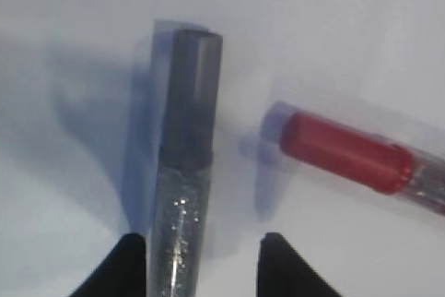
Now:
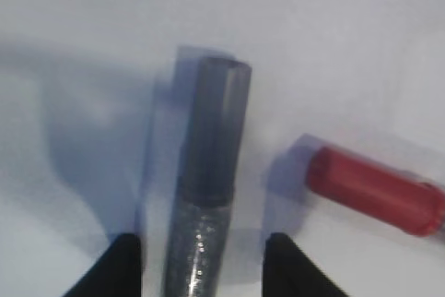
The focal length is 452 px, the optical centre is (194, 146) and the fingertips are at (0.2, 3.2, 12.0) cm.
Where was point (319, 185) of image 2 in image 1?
[292, 149]
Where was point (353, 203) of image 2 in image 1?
[325, 164]
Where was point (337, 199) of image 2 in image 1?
[310, 161]
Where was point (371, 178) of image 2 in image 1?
[341, 139]
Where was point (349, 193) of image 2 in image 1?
[322, 155]
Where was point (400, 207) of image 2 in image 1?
[368, 166]
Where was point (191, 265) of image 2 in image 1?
[174, 235]
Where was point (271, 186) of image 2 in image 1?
[249, 152]
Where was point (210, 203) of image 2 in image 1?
[189, 167]
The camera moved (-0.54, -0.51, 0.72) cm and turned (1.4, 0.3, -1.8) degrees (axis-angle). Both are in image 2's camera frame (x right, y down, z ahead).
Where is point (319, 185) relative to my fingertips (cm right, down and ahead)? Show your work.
In image 1: (292, 149)
Lens distortion: small
Without the rotation = (292, 149) rotated by (-1.4, -0.3, 1.8) degrees = (289, 163)
Parallax in x = 289 − 319 = -30 px
Pixels from centre = 289 − 194 = 95 px
Depth = (focal length × move right − pixels from centre × move ahead) / parallax = (452 × (-0.54) − 95 × 0.72) / (-30) = (-244.08 − 68.4) / (-30) = -312.48 / (-30) = 10.4 cm
Right of the camera = (x − centre x) × depth / focal length = (319 − 194) × 10.4 / 452 = 2.9 cm
Down from the camera = (y − centre y) × depth / focal length = (185 − 146) × 10.4 / 452 = 0.9 cm
Offset = (right, down, depth) − fingertips = (2.9, 0.9, 10.4) − (0.2, 3.2, 12.0) = (2.7, -2.3, -1.6) cm
Is that point where the fingertips would close? no
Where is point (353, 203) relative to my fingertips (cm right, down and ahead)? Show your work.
In image 1: (325, 164)
Lens distortion: small
Without the rotation = (325, 164) rotated by (-1.4, -0.3, 1.8) degrees = (322, 179)
Parallax in x = 322 − 353 = -31 px
Pixels from centre = 322 − 194 = 128 px
Depth = (focal length × move right − pixels from centre × move ahead) / parallax = (452 × (-0.54) − 128 × 0.72) / (-31) = (-244.08 − 92.16) / (-31) = -336.24 / (-31) = 10.8 cm
Right of the camera = (x − centre x) × depth / focal length = (353 − 194) × 10.8 / 452 = 3.8 cm
Down from the camera = (y − centre y) × depth / focal length = (203 − 146) × 10.8 / 452 = 1.4 cm
Offset = (right, down, depth) − fingertips = (3.8, 1.4, 10.8) − (0.2, 3.2, 12.0) = (3.6, -1.8, -1.2) cm
Is that point where the fingertips would close? no
